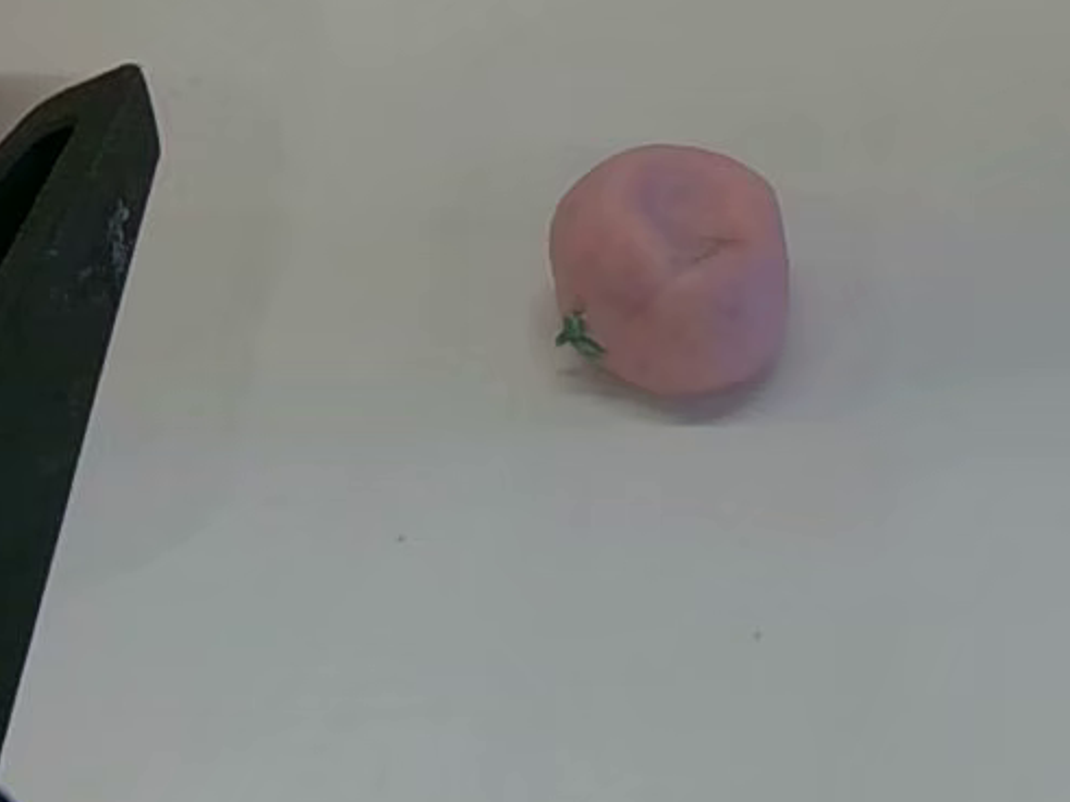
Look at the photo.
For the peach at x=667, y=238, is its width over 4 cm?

yes

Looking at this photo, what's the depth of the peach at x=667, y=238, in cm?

Looks like 37 cm.

